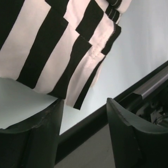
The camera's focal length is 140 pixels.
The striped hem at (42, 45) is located 0.069 m from the end effector's fingertips.
